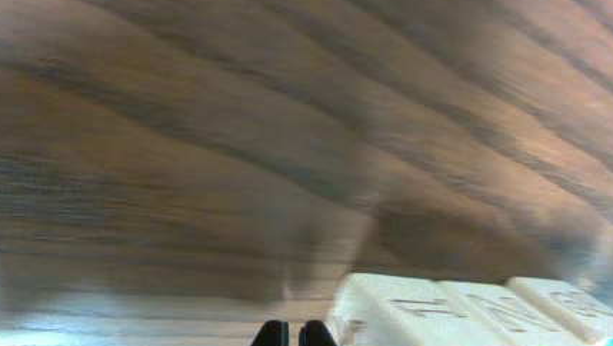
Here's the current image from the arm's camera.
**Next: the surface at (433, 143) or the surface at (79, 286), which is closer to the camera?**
The surface at (79, 286)

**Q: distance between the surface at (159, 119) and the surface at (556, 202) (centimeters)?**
About 11.8 centimetres

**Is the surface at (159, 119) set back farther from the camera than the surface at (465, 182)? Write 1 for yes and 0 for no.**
0

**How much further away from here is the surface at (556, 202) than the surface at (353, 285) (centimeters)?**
About 2.9 centimetres

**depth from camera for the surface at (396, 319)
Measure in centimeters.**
About 9.7 centimetres

